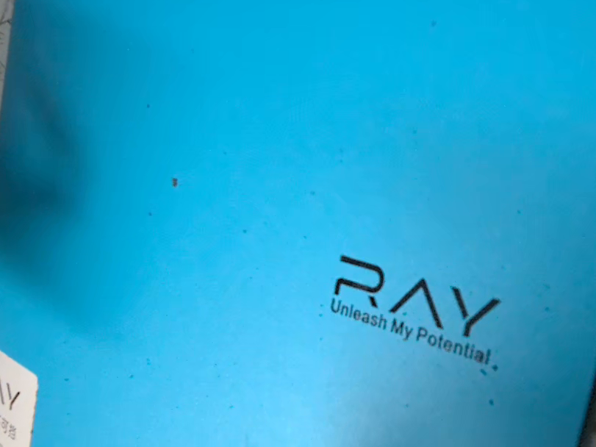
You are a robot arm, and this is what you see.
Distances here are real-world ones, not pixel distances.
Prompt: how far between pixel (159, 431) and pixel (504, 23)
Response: About 0.137 meters

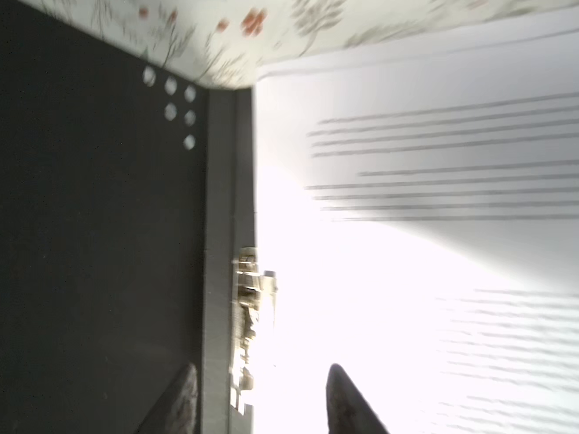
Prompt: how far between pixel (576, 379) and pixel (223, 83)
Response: About 0.257 meters

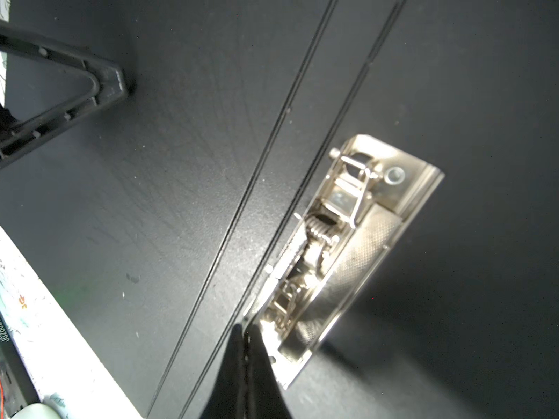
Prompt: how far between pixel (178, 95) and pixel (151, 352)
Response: About 0.141 meters

